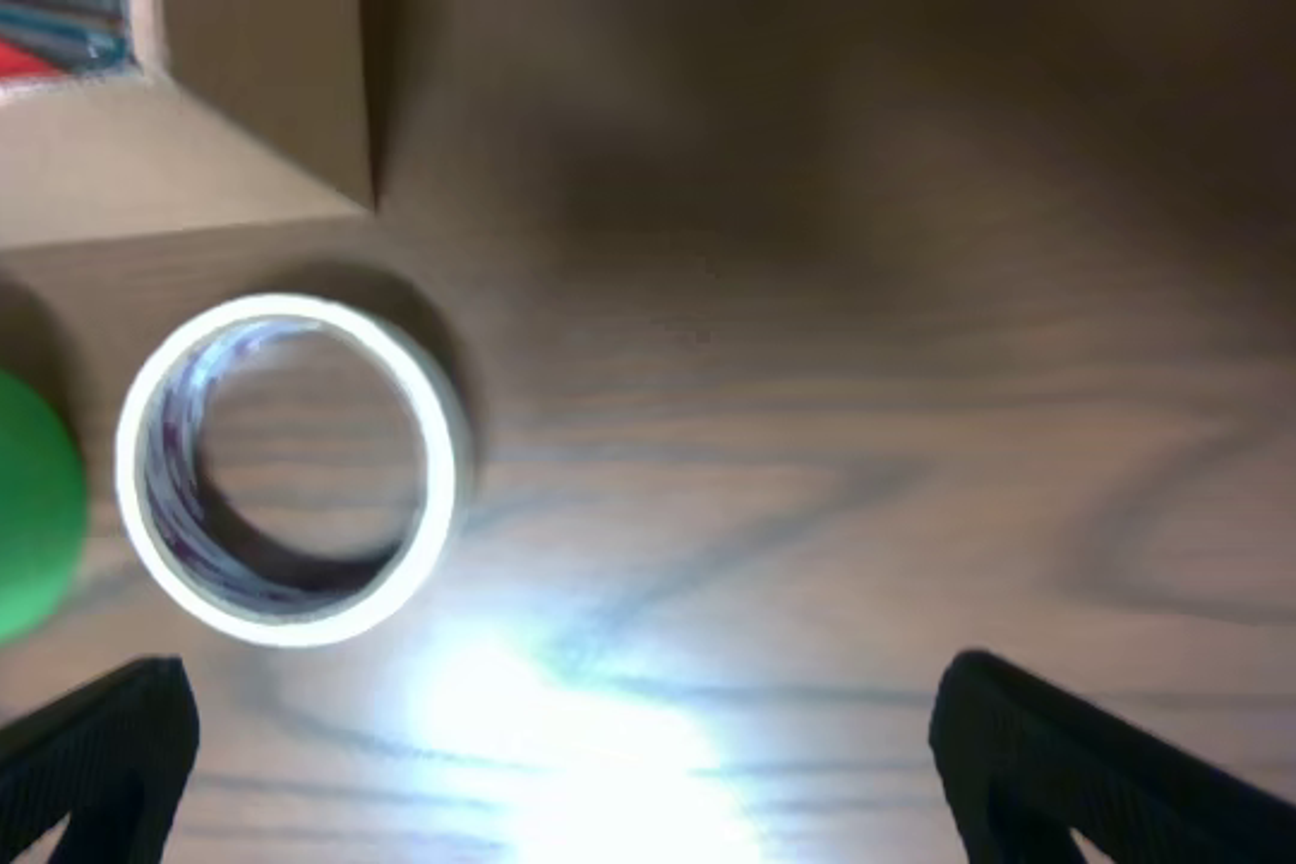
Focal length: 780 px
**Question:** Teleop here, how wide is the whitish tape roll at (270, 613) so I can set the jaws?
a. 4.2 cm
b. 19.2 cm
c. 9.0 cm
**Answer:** c

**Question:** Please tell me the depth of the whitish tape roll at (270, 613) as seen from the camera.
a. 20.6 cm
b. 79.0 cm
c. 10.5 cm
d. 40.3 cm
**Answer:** a

